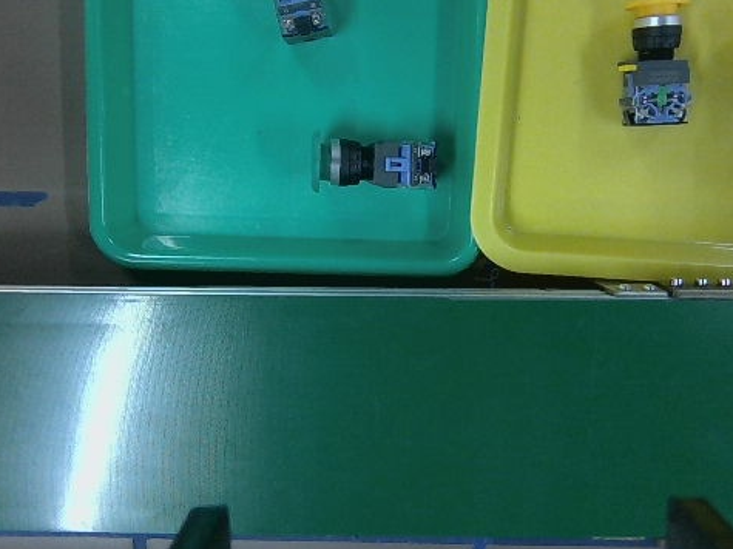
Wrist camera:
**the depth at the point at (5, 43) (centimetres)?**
47.3 cm

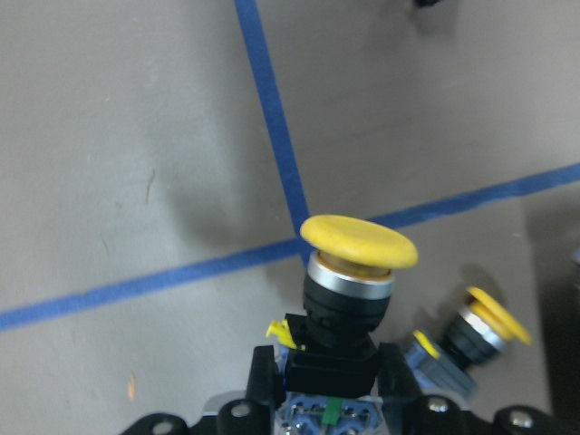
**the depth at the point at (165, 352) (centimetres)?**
22.8 cm

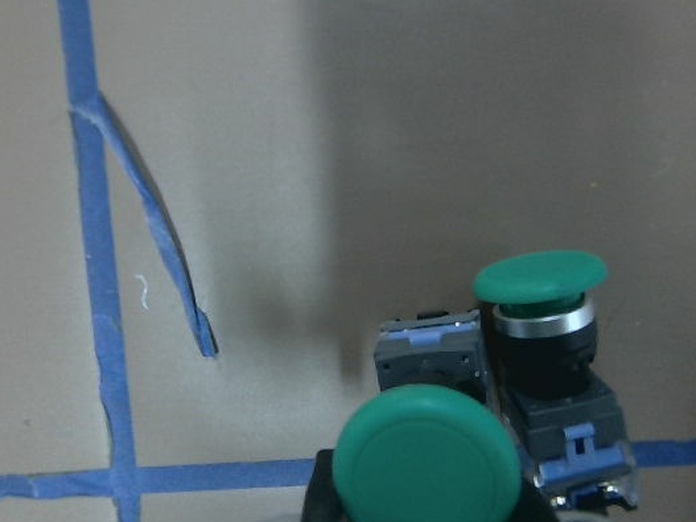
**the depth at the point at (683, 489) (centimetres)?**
21.5 cm

